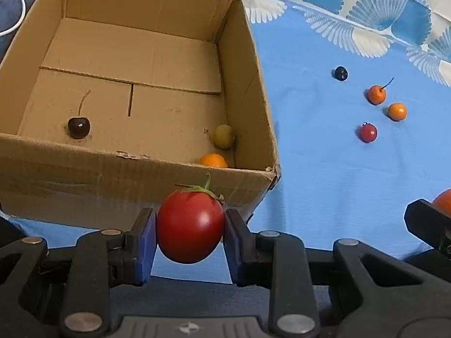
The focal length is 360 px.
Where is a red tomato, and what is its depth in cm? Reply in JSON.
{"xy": [191, 226], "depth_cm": 13.1}
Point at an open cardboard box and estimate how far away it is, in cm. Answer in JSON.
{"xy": [124, 177], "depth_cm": 30.6}
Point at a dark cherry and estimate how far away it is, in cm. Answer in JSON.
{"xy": [79, 127], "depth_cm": 39.6}
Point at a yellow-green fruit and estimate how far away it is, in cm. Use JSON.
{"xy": [224, 136], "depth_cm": 43.6}
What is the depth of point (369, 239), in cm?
43.5
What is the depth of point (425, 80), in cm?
75.4
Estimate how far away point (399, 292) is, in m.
0.061
